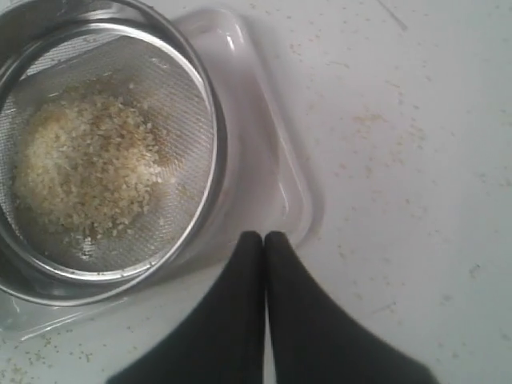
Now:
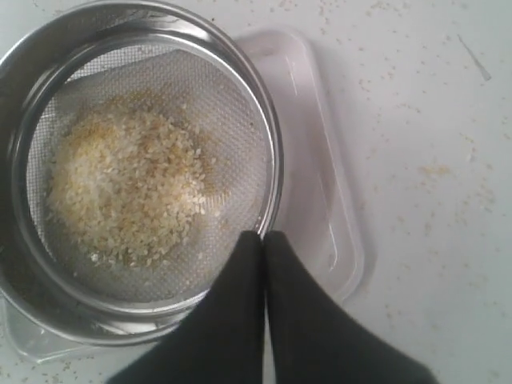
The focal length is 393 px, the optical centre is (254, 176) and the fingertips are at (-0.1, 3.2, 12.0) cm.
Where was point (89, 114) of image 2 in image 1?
[44, 103]
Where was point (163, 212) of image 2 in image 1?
[122, 184]
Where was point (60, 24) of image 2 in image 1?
[5, 21]
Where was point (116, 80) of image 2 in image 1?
[67, 71]
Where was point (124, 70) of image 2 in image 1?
[73, 61]
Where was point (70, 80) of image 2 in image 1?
[25, 76]
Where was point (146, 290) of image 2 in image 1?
[114, 259]
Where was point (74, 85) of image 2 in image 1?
[29, 80]
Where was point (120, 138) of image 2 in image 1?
[73, 120]
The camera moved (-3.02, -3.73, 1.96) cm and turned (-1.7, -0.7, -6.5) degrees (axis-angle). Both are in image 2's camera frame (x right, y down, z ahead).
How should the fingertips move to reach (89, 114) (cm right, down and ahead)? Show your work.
In image 1: (44, 103)
Lens distortion: small
Corrected for the turn = (44, 103) rotated by (1.7, 0.7, 6.5) degrees = (59, 68)
Parallax in y = 68 - 114 = -46 px
Pixels from centre = 68 - 176 = -108 px
Depth = (focal length · move down - pixels from centre · move ahead) / parallax = (393 · (-3.73) - (-108) · 1.96) / (-46) = (-1465.89 - (-211.68)) / (-46) = -1254.21 / (-46) = 27.3 cm
Right of the camera = (x - centre x) · depth / focal length = (89 - 254) · 27.3 / 393 = -11.5 cm
Down from the camera = (y - centre y) · depth / focal length = (114 - 176) · 27.3 / 393 = -4.3 cm
Offset = (right, down, depth) - fingertips = (-11.5, -4.3, 27.3) - (-0.1, 3.2, 12.0) = (-11.4, -7.5, 15.3) cm
Between the fingers? no
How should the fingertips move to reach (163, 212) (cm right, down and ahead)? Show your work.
In image 1: (122, 184)
Lens distortion: small
Corrected for the turn = (122, 184) rotated by (1.7, 0.7, 6.5) degrees = (128, 158)
Parallax in y = 158 - 212 = -54 px
Pixels from centre = 158 - 176 = -18 px
Depth = (focal length · move down - pixels from centre · move ahead) / parallax = (393 · (-3.73) - (-18) · 1.96) / (-54) = (-1465.89 - (-35.28)) / (-54) = -1430.61 / (-54) = 26.5 cm
Right of the camera = (x - centre x) · depth / focal length = (163 - 254) · 26.5 / 393 = -6.1 cm
Down from the camera = (y - centre y) · depth / focal length = (212 - 176) · 26.5 / 393 = 2.4 cm
Offset = (right, down, depth) - fingertips = (-6.1, 2.4, 26.5) - (-0.1, 3.2, 12.0) = (-6.0, -0.8, 14.5) cm
Between the fingers? no
